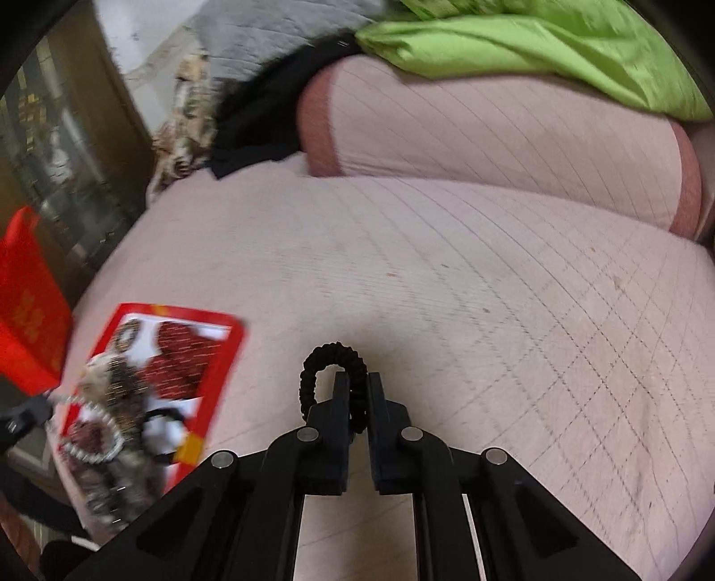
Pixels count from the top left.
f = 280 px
pixel <223, 376> z-depth - 22.7 centimeters
pixel <449, 183>-pixel <196, 178> closer to camera - Pixel <449, 183>
pixel of the pink quilted bed - <492, 312>
